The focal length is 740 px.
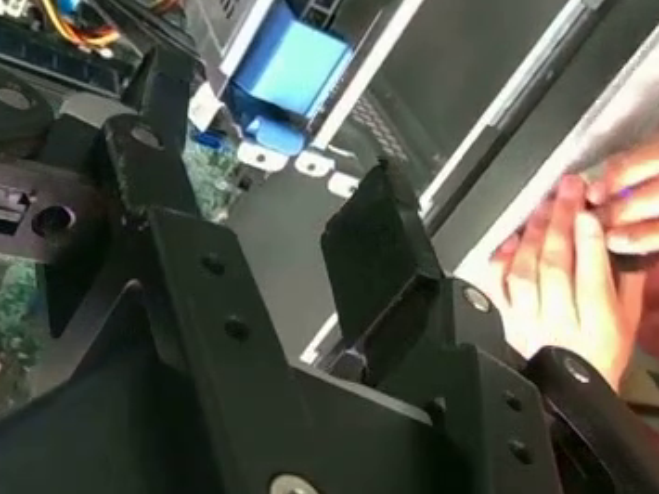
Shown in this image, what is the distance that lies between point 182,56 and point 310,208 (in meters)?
0.20

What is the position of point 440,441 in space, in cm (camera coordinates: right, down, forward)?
(1.3, 2.3, 9.2)

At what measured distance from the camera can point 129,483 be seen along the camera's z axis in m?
0.07

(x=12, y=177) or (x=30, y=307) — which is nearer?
(x=12, y=177)

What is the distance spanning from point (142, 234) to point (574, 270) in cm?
45.0

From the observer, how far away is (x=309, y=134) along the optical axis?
24.2 centimetres

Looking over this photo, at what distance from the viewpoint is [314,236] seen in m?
0.33

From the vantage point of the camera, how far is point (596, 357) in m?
0.54

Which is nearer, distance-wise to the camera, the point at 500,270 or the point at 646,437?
the point at 646,437

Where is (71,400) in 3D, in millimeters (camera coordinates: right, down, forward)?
(-25, 15, 70)

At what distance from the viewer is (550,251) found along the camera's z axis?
1.632 ft

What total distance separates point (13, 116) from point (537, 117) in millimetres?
179

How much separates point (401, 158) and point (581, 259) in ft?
0.82

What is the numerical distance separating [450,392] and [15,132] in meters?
0.07

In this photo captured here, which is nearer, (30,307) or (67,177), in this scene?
(67,177)

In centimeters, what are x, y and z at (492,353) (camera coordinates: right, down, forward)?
(2.4, 1.6, 11.5)

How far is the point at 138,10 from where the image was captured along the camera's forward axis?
0.28 meters

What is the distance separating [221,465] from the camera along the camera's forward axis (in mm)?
64

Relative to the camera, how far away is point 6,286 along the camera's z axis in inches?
16.27

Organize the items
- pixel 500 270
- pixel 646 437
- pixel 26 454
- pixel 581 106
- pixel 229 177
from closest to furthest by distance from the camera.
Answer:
pixel 26 454, pixel 646 437, pixel 581 106, pixel 229 177, pixel 500 270

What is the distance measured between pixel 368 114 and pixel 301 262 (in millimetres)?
73

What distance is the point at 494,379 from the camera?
9.9 centimetres

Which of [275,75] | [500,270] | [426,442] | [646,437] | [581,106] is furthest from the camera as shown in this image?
[500,270]
